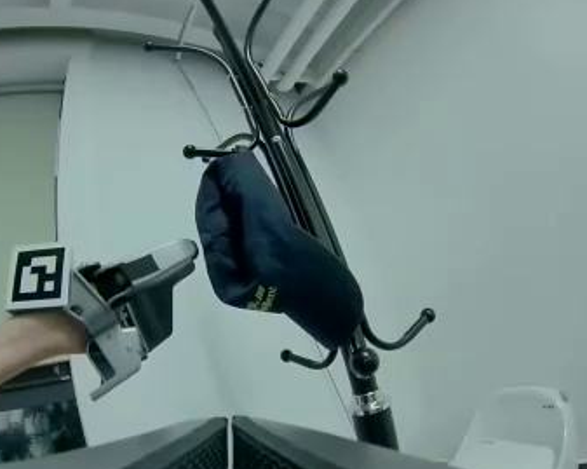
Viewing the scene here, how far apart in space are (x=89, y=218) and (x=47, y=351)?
27.97 inches

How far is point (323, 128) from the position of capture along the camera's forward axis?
75.69 inches

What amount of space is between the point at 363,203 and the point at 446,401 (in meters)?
1.256

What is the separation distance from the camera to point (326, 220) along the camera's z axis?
364 mm

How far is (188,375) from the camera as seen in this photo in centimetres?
65.7

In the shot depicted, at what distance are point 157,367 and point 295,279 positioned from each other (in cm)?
60.3

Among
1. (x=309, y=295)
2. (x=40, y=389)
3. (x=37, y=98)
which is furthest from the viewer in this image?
(x=37, y=98)

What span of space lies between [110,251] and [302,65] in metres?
1.588

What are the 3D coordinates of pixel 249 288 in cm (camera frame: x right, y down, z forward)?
(-4.7, 6.0, 28.6)

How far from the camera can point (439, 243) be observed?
1362mm

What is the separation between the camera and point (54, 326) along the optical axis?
0.156 m

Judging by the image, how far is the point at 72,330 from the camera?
0.165 meters

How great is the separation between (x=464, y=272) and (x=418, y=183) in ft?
1.672

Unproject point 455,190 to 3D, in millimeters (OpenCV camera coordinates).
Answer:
(808, -236, 1301)

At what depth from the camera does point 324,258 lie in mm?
288

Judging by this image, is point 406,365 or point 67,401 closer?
point 67,401

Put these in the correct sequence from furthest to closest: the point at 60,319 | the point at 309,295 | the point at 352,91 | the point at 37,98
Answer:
the point at 352,91 > the point at 37,98 > the point at 309,295 > the point at 60,319

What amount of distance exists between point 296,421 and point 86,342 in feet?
2.852

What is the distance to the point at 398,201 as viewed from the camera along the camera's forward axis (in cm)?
153.8

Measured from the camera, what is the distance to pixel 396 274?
154.6 cm

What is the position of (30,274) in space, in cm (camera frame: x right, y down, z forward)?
(-22.2, 2.3, 15.4)

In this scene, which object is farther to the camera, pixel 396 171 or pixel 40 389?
pixel 396 171

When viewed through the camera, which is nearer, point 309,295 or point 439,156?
point 309,295
